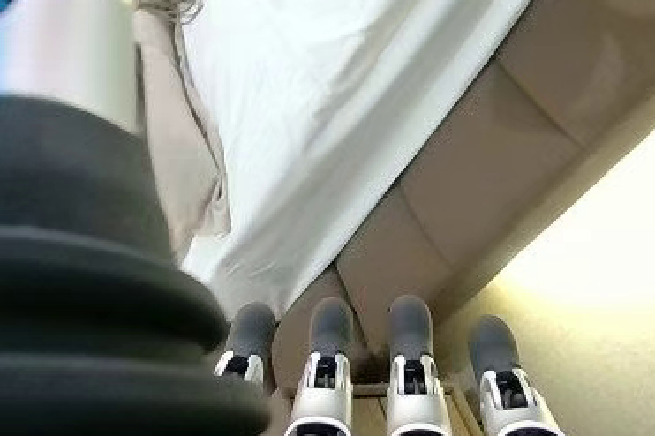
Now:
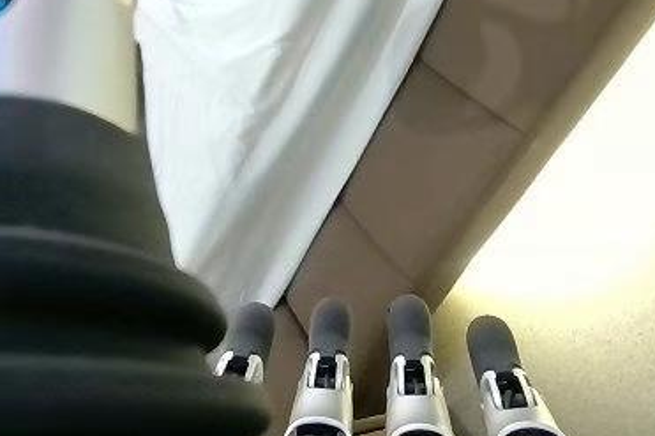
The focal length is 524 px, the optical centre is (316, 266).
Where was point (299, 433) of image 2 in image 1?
on the gripper
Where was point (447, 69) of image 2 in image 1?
[519, 74]
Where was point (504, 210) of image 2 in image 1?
[553, 217]
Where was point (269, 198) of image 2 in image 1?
[333, 173]
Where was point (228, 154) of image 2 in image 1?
[302, 129]
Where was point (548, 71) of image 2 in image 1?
[616, 92]
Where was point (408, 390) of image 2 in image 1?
on the gripper
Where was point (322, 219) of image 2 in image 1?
[376, 201]
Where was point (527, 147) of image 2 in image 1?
[584, 161]
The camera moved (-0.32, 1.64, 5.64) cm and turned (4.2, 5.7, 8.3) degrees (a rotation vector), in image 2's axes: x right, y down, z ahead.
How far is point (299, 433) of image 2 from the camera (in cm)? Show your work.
Match in image 1: it moves with the camera, so can't triangulate
Estimated depth ~ 13.5 cm
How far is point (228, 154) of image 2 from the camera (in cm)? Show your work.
Match in image 1: (302, 129)
Lens distortion: small
Corrected for the turn = (302, 129) rotated by (-4.2, -5.7, -8.3) degrees = (234, 175)
Parallax in y = 175 - 154 = 21 px
Pixels from centre = 175 - 266 = -91 px
Depth = (focal length * move down - pixels from centre * move ahead) / parallax = (524 * 1.64 - (-91) * 5.64) / 21 = (859.36 - (-513.24)) / 21 = 1372.6 / 21 = 65.4 cm
